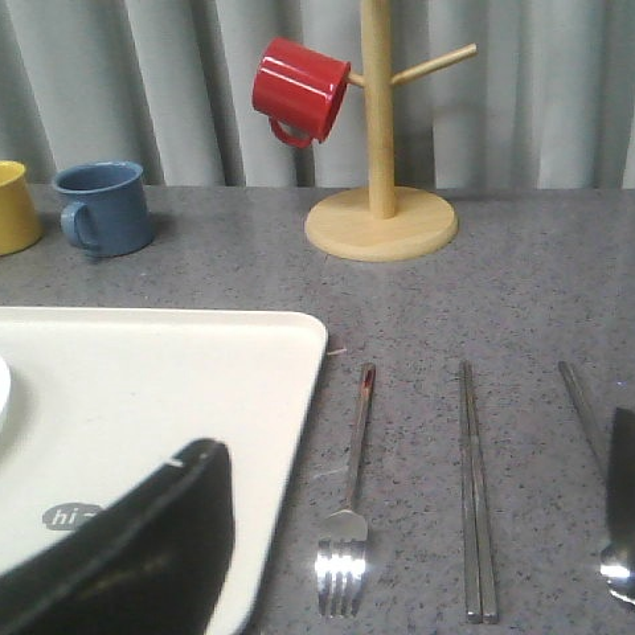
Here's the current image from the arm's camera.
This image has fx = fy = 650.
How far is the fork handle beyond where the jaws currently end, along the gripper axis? Around 11.5 inches
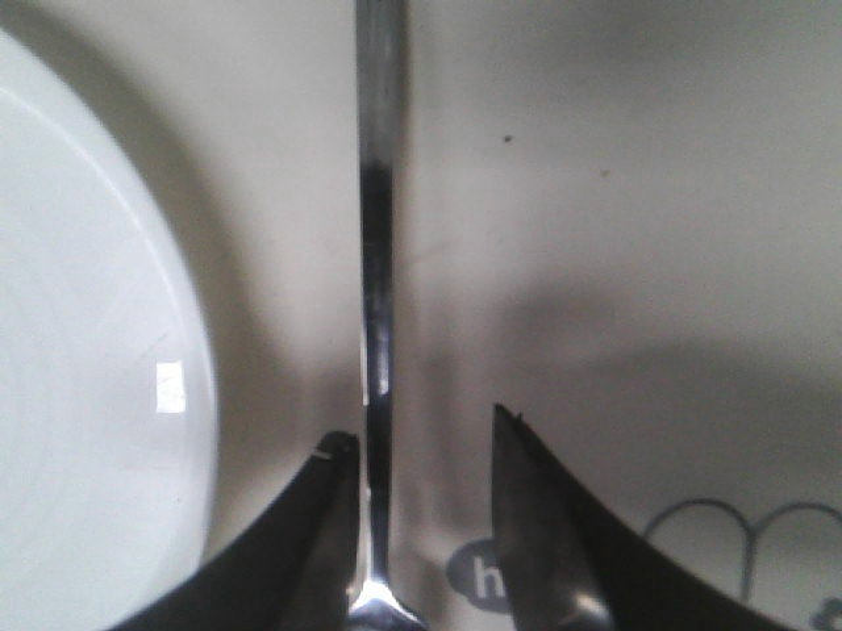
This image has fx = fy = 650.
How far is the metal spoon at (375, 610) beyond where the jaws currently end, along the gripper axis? Around 0.7 inches
